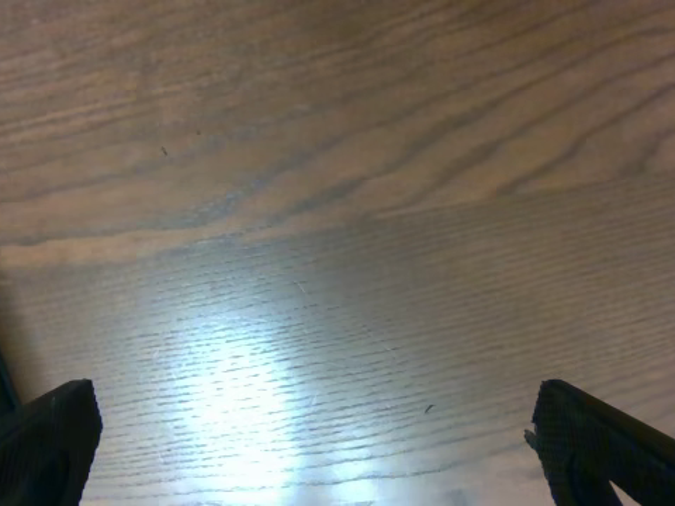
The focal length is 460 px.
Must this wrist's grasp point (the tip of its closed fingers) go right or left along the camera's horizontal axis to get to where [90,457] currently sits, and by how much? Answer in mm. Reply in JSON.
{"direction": "left", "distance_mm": 46}

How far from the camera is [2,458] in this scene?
6.5cm

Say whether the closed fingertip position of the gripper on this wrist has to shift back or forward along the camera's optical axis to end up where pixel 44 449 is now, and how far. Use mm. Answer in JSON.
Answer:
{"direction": "back", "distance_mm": 20}

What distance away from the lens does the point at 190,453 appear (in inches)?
11.25

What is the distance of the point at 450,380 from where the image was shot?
0.275 meters

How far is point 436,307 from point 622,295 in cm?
10.4

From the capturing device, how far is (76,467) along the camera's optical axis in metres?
0.085

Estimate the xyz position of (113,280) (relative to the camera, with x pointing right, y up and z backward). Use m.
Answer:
(-0.132, -0.016, -0.260)

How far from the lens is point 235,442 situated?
284 mm

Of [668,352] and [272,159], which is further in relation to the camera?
[668,352]

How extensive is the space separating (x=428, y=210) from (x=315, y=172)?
0.065m

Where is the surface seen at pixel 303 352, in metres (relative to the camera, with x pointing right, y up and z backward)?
(-0.021, -0.059, -0.270)

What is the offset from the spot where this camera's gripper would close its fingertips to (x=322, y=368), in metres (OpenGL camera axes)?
(-0.004, -0.035, -0.178)

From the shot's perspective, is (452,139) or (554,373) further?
(554,373)

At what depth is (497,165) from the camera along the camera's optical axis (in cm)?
24.7

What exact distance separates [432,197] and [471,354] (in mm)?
96

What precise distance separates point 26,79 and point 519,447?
355mm

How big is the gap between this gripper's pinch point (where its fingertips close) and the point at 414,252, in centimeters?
17.3

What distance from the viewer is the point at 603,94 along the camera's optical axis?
0.239 meters

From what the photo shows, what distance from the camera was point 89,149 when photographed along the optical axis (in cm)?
24.3

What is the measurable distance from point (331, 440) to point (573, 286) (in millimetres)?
169

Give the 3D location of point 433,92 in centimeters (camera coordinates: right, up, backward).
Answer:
(4.9, 8.3, -23.8)

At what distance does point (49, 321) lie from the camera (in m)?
0.265

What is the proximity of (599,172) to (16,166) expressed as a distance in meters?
0.319

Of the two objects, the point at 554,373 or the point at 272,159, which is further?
the point at 554,373
